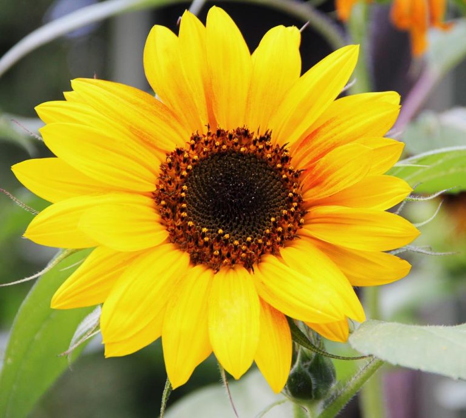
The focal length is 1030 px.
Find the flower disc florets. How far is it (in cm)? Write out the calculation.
Position in the image: (230, 197)
Edges: (155, 192), (300, 202)
Apparent size = sqrt((300 - 155)**2 + (202 - 192)**2) = 145 px
Actual size ~ 5.4 cm
Depth = focal length * actual size / apparent size = 1030 * 5.4 / 145 = 38.4 cm
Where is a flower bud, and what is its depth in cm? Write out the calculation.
Position in the image: (310, 376)
Edges: (299, 400), (320, 354)
Apparent size = sqrt((320 - 299)**2 + (400 - 354)**2) = 51 px
Actual size ~ 1.7 cm
Depth = focal length * actual size / apparent size = 1030 * 1.7 / 51 = 34.3 cm
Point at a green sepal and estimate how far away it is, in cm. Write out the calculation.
Position in the image: (312, 346)
Edges: (289, 329), (365, 358)
Apparent size = sqrt((365 - 289)**2 + (358 - 329)**2) = 81 px
Actual size ~ 2.6 cm
Depth = focal length * actual size / apparent size = 1030 * 2.6 / 81 = 33.1 cm
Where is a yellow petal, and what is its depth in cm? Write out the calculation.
Position in the image: (227, 68)
Edges: (220, 8), (233, 127)
Apparent size = sqrt((233 - 220)**2 + (127 - 8)**2) = 120 px
Actual size ~ 4.1 cm
Depth = focal length * actual size / apparent size = 1030 * 4.1 / 120 = 35.2 cm
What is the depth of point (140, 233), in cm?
34.5
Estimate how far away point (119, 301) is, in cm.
32.5
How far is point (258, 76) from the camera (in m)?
0.358
